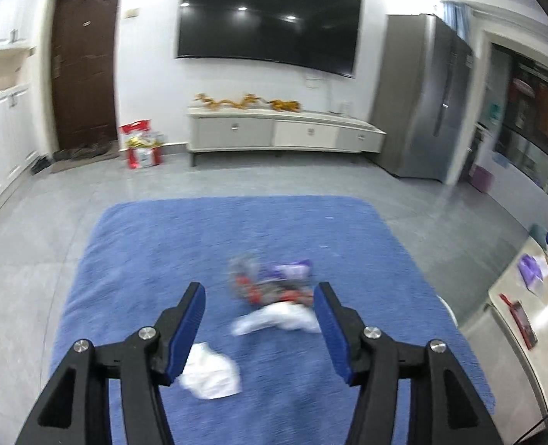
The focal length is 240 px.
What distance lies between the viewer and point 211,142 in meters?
1.613

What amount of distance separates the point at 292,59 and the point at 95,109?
6.569 feet

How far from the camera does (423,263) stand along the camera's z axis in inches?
45.02

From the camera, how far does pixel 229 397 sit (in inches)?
7.84

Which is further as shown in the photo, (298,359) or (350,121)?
(350,121)

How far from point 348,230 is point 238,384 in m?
0.351

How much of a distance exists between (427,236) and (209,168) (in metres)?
1.634

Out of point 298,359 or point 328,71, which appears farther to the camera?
point 328,71

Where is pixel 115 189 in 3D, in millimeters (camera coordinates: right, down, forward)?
(-1062, -227, 1331)

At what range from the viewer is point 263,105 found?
1767mm

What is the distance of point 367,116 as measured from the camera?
2239 mm

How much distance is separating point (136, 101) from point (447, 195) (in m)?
3.121

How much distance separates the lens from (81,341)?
5.5cm

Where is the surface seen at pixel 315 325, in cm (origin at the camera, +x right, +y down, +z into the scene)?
(5.3, 12.6, 26.9)

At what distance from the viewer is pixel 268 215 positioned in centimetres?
46.5

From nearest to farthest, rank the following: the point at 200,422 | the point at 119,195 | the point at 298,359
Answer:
1. the point at 200,422
2. the point at 298,359
3. the point at 119,195

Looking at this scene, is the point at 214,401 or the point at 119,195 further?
the point at 119,195

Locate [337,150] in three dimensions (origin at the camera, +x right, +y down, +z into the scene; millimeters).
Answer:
(583, -657, 2045)

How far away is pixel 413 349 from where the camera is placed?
0.224ft

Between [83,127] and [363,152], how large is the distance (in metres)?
3.090

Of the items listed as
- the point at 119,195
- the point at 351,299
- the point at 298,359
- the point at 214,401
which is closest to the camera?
the point at 214,401

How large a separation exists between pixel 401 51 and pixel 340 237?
7.637 feet

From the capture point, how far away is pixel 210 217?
435 mm
